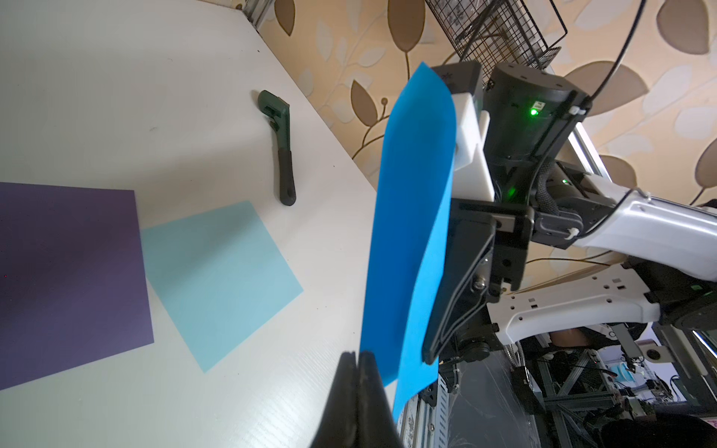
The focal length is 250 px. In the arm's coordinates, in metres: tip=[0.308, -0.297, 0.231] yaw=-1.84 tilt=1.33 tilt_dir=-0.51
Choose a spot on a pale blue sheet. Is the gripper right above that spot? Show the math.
Pale blue sheet: at (221, 278)
Spot straight below the gripper: (178, 426)
Error right in the picture ≈ -0.013 m, ignoring height (the point only appears right of the landing spot because of the viewpoint)
Error up in the picture ≈ 0.125 m
Picture right, in the arm's axes = (cos(yaw), sin(yaw)) = (cos(-1.84), sin(-1.84)) = (-0.266, -0.964)
Picture up, in the arm's axes = (-sin(yaw), cos(yaw)) = (0.964, -0.266)
Move = error right * picture right + error up * picture up = -0.013 * (-0.266, -0.964) + 0.125 * (0.964, -0.266) = (0.124, -0.021) m
Target = tip + move = (0.308, -0.297) + (0.124, -0.021) = (0.432, -0.318) m
Distance to move = sqrt(0.124^2 + (-0.021)^2) = 0.126 m
Lined up (within 0.02 m)? 0.126 >= 0.02, so no
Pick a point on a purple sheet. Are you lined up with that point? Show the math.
Purple sheet: at (70, 272)
Spot straight below the gripper: (178, 426)
Error right in the picture ≈ -0.121 m
Error up in the picture ≈ 0.085 m
Picture right, in the arm's axes = (cos(yaw), sin(yaw)) = (cos(-1.84), sin(-1.84)) = (-0.266, -0.964)
Picture up, in the arm's axes = (-sin(yaw), cos(yaw)) = (0.964, -0.266)
Move = error right * picture right + error up * picture up = -0.121 * (-0.266, -0.964) + 0.085 * (0.964, -0.266) = (0.114, 0.094) m
Target = tip + move = (0.308, -0.297) + (0.114, 0.094) = (0.422, -0.203) m
Distance to move = sqrt(0.114^2 + 0.094^2) = 0.148 m
Lined up (within 0.02 m)? 0.148 >= 0.02, so no
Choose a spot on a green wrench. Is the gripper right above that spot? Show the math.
Green wrench: at (281, 146)
Spot straight below the gripper: (178, 426)
Error right in the picture ≈ -0.007 m, ignoring height (the point only appears right of the landing spot because of the viewpoint)
Error up in the picture ≈ 0.367 m
Picture right, in the arm's axes = (cos(yaw), sin(yaw)) = (cos(-1.84), sin(-1.84)) = (-0.266, -0.964)
Picture up, in the arm's axes = (-sin(yaw), cos(yaw)) = (0.964, -0.266)
Move = error right * picture right + error up * picture up = -0.007 * (-0.266, -0.964) + 0.367 * (0.964, -0.266) = (0.356, -0.091) m
Target = tip + move = (0.308, -0.297) + (0.356, -0.091) = (0.664, -0.388) m
Distance to move = sqrt(0.356^2 + (-0.091)^2) = 0.367 m
Lined up (within 0.02 m)? 0.367 >= 0.02, so no
